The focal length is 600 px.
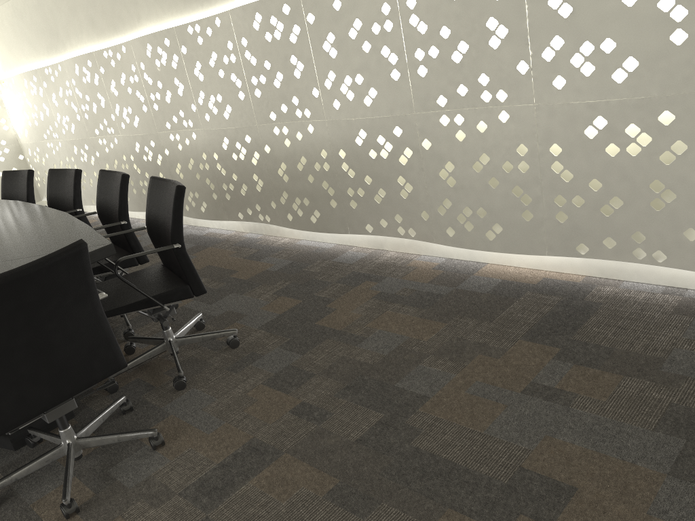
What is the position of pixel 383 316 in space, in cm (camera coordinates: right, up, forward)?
(16, -24, 261)

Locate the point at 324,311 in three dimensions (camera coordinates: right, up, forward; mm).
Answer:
(-105, -236, 2777)

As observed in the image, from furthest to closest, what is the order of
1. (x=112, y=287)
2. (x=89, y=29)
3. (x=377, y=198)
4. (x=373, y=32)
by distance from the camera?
1. (x=89, y=29)
2. (x=377, y=198)
3. (x=373, y=32)
4. (x=112, y=287)

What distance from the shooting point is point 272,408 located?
2.12m

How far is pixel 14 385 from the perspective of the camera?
1705 mm

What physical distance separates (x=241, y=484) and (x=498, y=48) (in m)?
1.87

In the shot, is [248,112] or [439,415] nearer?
[439,415]

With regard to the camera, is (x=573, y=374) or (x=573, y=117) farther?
(x=573, y=117)

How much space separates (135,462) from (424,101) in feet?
6.22

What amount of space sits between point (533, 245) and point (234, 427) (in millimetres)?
1469

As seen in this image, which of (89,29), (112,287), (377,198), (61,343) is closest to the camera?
(61,343)

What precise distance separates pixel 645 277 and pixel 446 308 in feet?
2.63

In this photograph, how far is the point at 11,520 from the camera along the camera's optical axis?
5.99 ft

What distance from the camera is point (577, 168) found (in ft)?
7.73

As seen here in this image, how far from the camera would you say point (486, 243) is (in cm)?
278

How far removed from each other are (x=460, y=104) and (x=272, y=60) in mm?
1199

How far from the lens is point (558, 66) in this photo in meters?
2.25

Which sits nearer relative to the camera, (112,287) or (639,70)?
(639,70)

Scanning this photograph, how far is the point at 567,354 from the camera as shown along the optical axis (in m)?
2.07

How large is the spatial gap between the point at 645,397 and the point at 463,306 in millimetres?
884

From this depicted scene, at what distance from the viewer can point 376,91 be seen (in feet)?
9.80

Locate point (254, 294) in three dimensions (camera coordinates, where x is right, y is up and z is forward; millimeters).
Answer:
(-484, -179, 3142)

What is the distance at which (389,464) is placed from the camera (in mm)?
1727
